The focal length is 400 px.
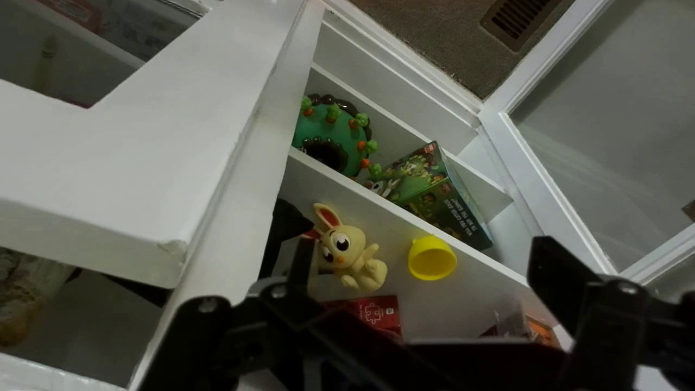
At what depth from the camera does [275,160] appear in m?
0.365

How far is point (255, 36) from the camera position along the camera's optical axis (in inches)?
12.67

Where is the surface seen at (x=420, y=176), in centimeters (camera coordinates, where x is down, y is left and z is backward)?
(-3.9, -12.3, -70.0)

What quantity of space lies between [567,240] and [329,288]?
0.397 metres

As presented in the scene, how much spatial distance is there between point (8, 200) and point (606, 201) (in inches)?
31.75

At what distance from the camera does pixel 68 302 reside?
0.500 m

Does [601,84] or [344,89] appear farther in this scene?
[601,84]

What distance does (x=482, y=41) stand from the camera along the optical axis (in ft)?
3.480

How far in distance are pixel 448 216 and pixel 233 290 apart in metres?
0.516

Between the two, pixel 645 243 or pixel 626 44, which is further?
pixel 626 44

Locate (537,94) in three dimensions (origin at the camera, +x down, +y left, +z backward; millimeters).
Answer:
(-263, -474, -1009)

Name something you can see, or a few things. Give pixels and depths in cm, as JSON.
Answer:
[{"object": "yellow cup", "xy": [433, 258], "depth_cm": 50.2}, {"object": "door", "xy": [136, 140], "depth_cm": 17.0}, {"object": "toy rabbit", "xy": [350, 253], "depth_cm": 47.2}]

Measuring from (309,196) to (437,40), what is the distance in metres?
0.783

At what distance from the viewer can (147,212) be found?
0.144 metres

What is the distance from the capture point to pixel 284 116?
1.427ft

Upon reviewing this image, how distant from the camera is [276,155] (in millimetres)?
372

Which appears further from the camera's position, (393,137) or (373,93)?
(373,93)

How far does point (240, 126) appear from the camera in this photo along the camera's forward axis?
0.694 ft
